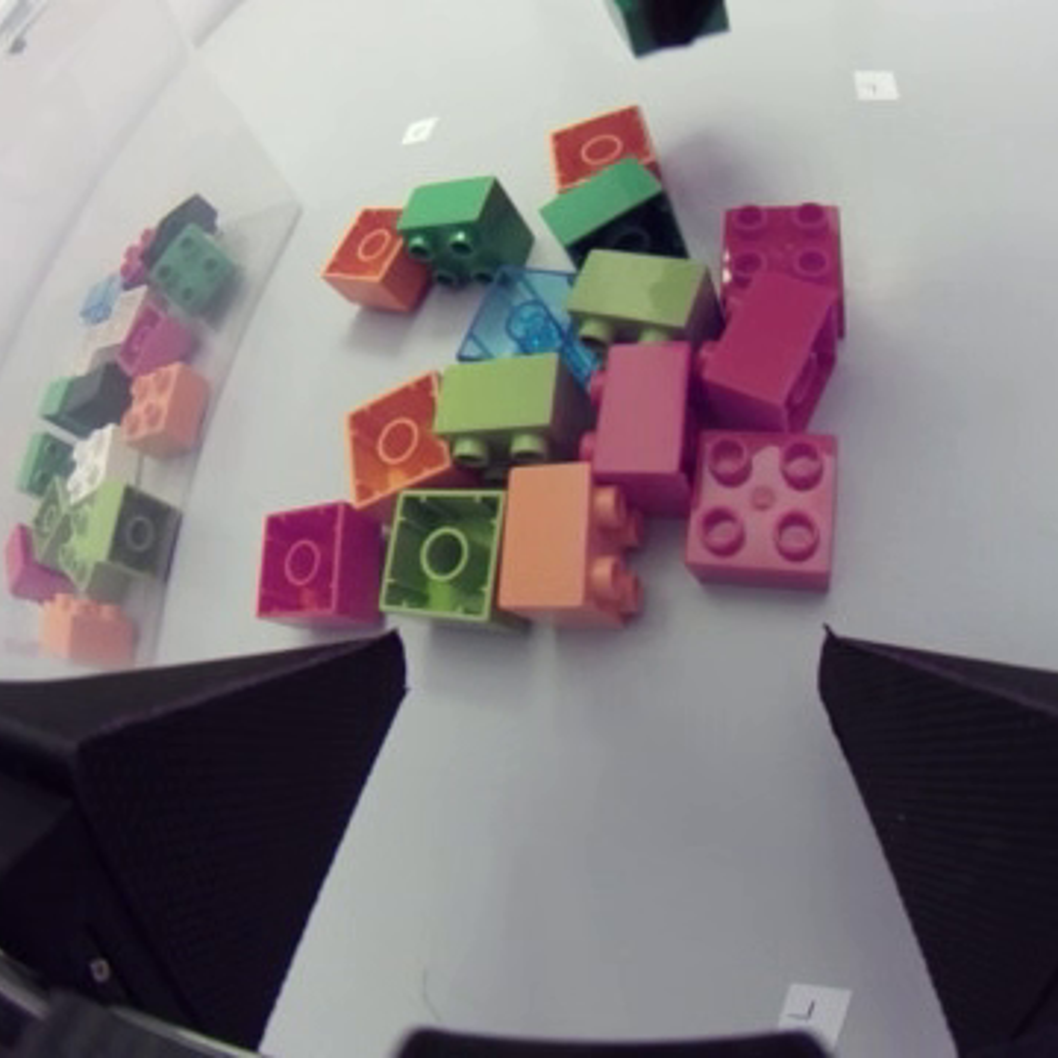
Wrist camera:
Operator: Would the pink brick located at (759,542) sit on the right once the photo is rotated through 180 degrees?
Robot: no
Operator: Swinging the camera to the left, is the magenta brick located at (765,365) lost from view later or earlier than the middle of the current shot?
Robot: earlier
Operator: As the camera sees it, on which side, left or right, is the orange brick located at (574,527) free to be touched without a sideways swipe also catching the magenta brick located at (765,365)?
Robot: left
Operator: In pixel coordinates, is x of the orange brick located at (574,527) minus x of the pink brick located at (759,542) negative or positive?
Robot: negative
